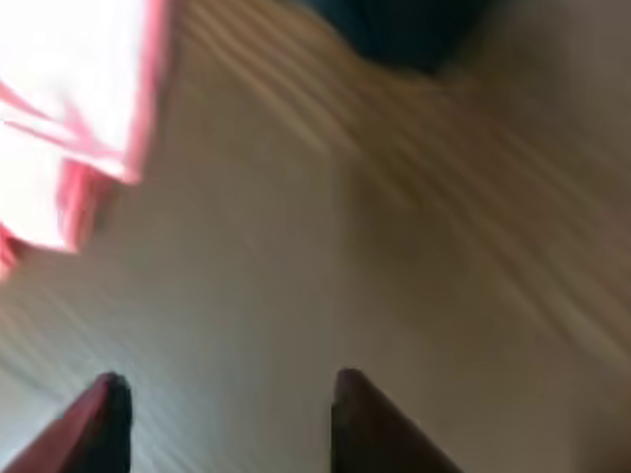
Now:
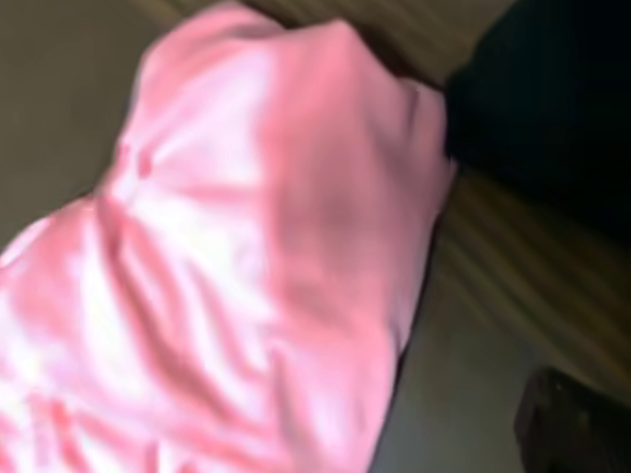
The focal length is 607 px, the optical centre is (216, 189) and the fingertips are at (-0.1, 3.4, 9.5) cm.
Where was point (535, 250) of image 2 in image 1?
[239, 15]
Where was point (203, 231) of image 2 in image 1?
out of view
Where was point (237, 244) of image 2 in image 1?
[25, 3]
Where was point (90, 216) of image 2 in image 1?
out of view
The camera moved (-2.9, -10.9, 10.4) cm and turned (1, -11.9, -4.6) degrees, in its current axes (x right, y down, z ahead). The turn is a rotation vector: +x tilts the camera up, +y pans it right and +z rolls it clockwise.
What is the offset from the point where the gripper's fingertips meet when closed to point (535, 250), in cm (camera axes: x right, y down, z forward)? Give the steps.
In image 1: (239, 15)
Lens distortion: small
Corrected for the turn = (239, 15) rotated by (-1, 11.9, 4.6) degrees = (382, 29)
Parallax in y = 29 - 250 = -221 px
Pixels from centre = 29 - 189 = -160 px
Depth = (focal length * move down - pixels from centre * move ahead) / parallax = (607 * (-10.9) - (-160) * 10.4) / (-221) = (-6616.3 - (-1664)) / (-221) = -4952.3 / (-221) = 22.4 cm
Right of the camera = (x - centre x) * depth / focal length = (535 - 216) * 22.4 / 607 = 11.8 cm
Down from the camera = (y - centre y) * depth / focal length = (250 - 189) * 22.4 / 607 = 2.3 cm
Offset = (right, down, depth) - fingertips = (11.8, 2.3, 22.4) - (-0.1, 3.4, 9.5) = (11.9, -1.1, 12.9) cm
If I closed now, would that point be between the fingertips? no
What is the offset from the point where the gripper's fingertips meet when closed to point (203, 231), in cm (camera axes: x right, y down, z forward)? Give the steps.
In image 1: out of view, so can't triangulate
Depth ~ 21.0 cm
Right of the camera = (x - centre x) * depth / focal length = (203 - 216) * 21.0 / 607 = -0.4 cm
Down from the camera = (y - centre y) * depth / focal length = (231 - 189) * 21.0 / 607 = 1.5 cm
Offset = (right, down, depth) - fingertips = (-0.4, 1.5, 21.0) - (-0.1, 3.4, 9.5) = (-0.3, -1.9, 11.5) cm
If I closed now, would that point be between the fingertips? no
